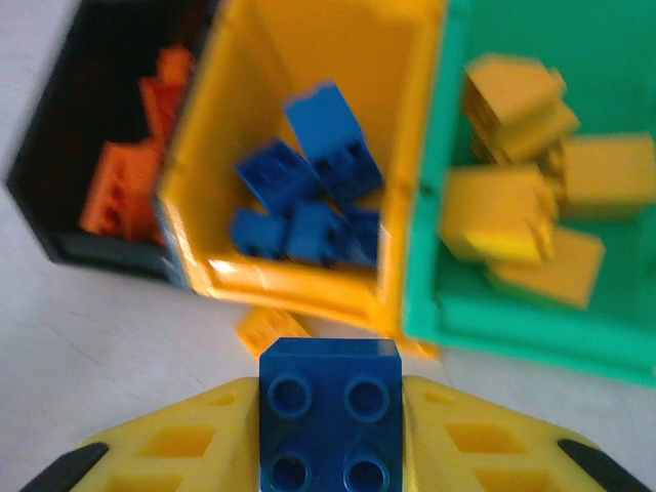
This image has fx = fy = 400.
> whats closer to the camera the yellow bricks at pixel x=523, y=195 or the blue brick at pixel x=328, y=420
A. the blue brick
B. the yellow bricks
A. the blue brick
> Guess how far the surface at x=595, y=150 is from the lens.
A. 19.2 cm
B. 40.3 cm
A. 19.2 cm
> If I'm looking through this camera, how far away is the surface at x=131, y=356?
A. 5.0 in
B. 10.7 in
B. 10.7 in
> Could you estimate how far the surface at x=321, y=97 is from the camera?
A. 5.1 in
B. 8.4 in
B. 8.4 in
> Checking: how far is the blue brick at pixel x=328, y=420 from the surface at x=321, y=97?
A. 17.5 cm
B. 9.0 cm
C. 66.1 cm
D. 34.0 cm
A. 17.5 cm
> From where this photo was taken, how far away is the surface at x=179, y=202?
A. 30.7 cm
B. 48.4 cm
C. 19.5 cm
C. 19.5 cm
